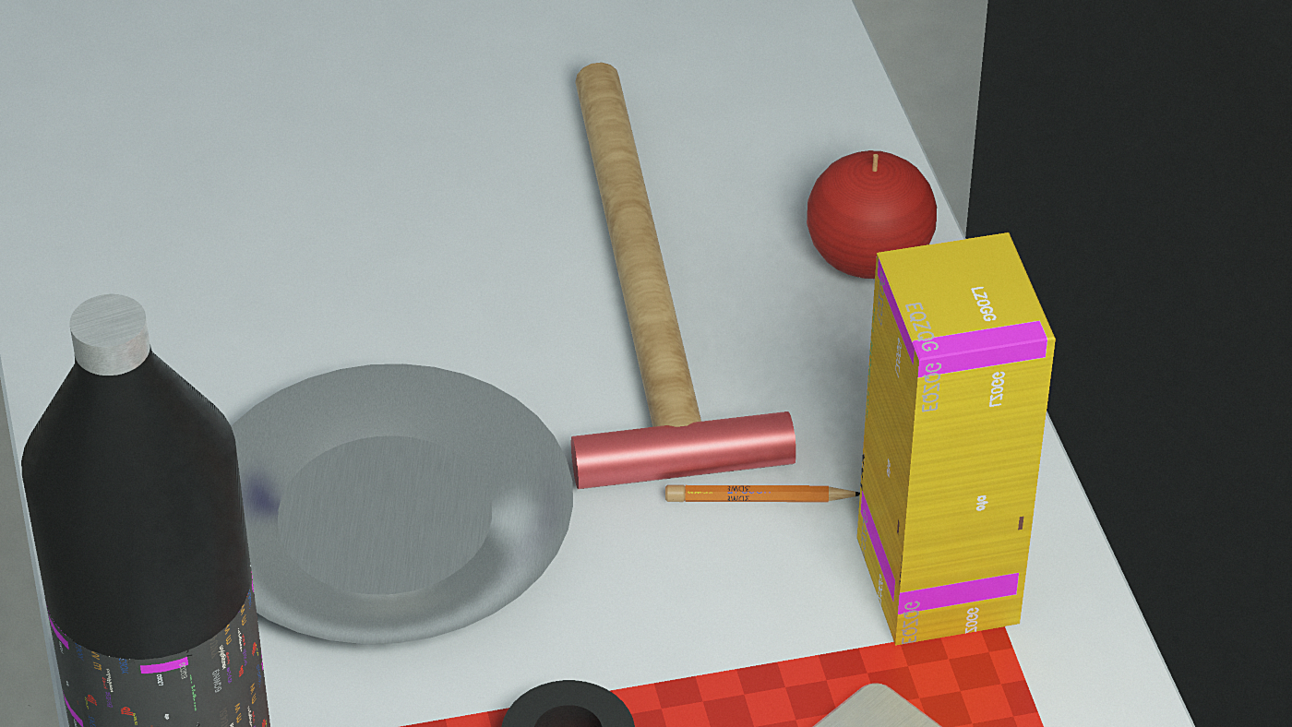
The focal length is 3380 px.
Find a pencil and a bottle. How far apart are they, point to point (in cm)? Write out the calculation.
Pencil: at (756, 493), depth ≈ 168.5 cm
Bottle: at (142, 538), depth ≈ 136.3 cm
Offset across the image ≈ 25.8 cm
Depth offset = 168.5 - 136.3 = 32.2 cm
Straight-line distance = √(offset across the image² + depth offset²) = √(25.8² + 32.2²) = 41.3 cm
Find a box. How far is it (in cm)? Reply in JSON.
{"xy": [952, 435], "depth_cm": 152.5}
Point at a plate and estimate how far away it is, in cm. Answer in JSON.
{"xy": [397, 502], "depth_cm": 168.4}
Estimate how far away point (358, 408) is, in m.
1.721
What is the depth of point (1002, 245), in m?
1.536
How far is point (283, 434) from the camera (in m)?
1.708
